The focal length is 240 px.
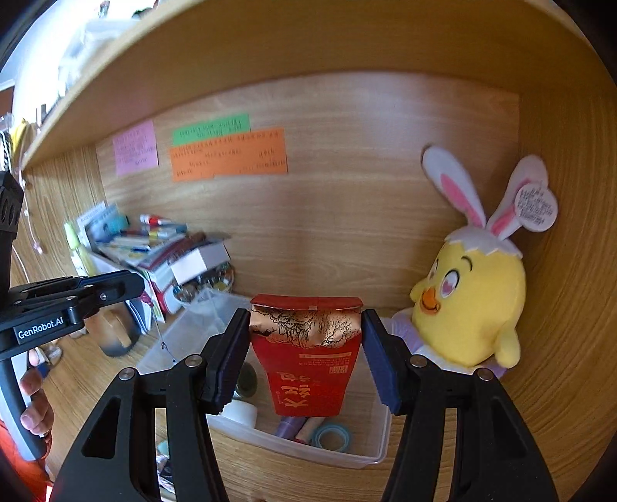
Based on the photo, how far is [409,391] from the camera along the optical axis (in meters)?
0.063

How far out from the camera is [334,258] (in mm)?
354

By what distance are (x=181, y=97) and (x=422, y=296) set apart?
1.384ft

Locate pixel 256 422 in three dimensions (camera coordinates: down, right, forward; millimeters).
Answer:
(178, -51, 207)

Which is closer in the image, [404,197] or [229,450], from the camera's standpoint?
[229,450]

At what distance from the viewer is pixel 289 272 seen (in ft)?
1.265

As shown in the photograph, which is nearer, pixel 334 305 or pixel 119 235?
pixel 334 305

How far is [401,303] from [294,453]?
0.903 feet

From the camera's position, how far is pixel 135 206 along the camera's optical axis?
405mm

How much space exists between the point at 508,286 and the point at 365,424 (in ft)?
0.671

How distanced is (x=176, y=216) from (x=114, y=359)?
0.934 feet

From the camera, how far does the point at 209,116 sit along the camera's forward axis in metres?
0.282

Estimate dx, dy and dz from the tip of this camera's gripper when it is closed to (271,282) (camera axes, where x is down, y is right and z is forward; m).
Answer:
(0.008, -0.056, 0.274)

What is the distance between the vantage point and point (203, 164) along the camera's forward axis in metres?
0.328

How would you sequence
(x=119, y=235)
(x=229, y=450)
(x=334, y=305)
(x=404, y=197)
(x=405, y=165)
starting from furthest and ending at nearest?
(x=119, y=235)
(x=404, y=197)
(x=405, y=165)
(x=229, y=450)
(x=334, y=305)

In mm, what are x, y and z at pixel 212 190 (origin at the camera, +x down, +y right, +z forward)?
(-104, -146, 349)

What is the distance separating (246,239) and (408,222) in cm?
24.7

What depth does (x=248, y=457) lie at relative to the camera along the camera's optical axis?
180 millimetres

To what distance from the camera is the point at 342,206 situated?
1.024 feet

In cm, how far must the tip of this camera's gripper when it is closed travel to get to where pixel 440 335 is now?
15.8

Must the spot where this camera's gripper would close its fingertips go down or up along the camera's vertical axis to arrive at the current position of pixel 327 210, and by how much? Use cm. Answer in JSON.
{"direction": "up", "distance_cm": 9.9}

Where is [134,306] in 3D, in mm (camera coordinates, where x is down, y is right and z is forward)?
(81, -275, 309)

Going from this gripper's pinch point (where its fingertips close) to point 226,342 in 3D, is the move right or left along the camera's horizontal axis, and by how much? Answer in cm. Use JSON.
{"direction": "left", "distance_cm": 3.1}

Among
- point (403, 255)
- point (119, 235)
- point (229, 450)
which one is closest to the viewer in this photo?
point (229, 450)

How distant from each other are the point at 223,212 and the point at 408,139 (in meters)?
0.291

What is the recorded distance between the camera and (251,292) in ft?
1.389
